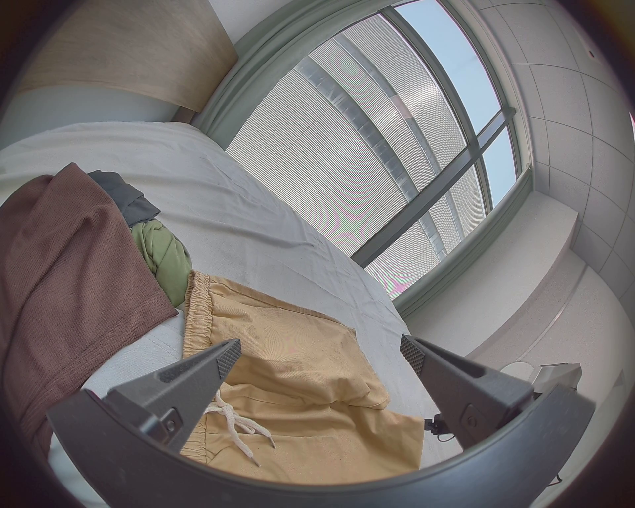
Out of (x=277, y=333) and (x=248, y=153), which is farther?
(x=248, y=153)

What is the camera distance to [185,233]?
276mm

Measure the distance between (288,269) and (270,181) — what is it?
80.4 centimetres

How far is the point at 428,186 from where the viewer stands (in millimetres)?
1302

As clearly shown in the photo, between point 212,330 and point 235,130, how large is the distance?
1072 mm

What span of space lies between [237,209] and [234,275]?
0.28m

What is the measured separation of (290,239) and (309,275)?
6.73 inches

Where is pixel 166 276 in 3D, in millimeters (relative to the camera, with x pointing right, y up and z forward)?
(-190, -28, 171)

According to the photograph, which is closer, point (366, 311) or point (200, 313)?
point (200, 313)

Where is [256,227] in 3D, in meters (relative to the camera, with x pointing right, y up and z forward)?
(-0.193, 0.085, 0.517)

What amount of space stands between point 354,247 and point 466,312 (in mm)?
1495

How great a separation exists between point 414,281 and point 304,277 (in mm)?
1695

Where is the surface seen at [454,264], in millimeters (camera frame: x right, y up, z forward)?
(1496, -116, 1575)

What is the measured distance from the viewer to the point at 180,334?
5.85 inches

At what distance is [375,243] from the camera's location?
1467mm

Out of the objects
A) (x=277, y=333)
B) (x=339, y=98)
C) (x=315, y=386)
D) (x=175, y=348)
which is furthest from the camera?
(x=339, y=98)

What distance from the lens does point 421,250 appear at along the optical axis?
1.57 meters

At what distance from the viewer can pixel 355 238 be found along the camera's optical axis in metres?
1.47

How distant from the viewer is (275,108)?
32.38 inches

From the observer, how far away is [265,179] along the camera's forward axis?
41.14 inches

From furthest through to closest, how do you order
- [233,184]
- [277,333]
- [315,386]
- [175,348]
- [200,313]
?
[233,184]
[277,333]
[315,386]
[200,313]
[175,348]

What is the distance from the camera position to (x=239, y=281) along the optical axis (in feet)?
1.03

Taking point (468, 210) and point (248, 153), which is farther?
point (468, 210)
